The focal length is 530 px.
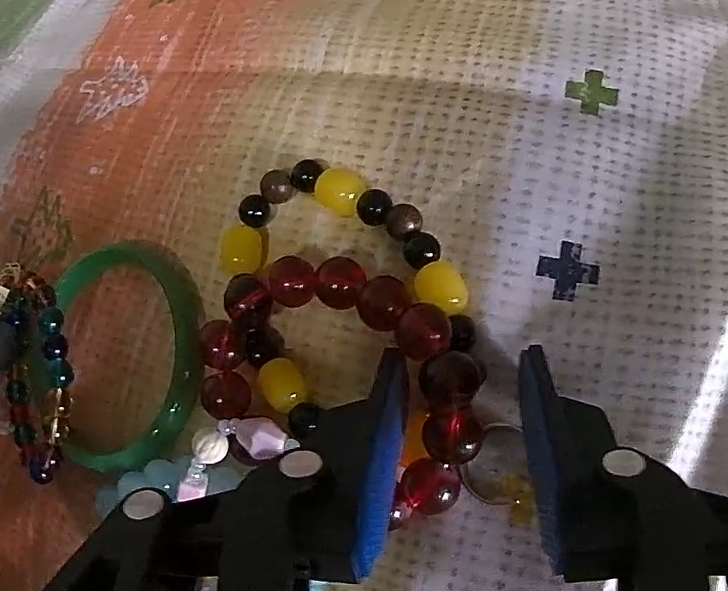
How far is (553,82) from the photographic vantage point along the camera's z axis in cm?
14.2

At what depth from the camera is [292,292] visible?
0.439 feet

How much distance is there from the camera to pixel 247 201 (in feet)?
0.492

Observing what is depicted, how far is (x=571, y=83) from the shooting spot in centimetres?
14.0

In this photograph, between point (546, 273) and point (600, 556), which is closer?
point (600, 556)

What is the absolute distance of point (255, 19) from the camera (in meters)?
0.184

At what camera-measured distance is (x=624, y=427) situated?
0.110 meters

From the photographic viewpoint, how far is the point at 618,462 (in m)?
0.073

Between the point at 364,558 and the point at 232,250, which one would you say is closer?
the point at 364,558

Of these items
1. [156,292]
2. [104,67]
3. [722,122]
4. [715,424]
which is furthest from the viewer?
[104,67]

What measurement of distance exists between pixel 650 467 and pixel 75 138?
0.224 meters

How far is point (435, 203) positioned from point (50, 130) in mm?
177

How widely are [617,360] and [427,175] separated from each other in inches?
2.81

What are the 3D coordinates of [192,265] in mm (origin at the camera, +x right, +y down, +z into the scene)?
(-53, -8, 156)

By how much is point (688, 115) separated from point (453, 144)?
0.073 metres

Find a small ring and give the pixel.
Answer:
(504, 464)

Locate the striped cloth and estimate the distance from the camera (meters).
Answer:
(645,127), 0.130 meters

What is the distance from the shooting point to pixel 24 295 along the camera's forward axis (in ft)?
0.533

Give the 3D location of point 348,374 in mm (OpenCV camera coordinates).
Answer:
(-4, 20, 134)
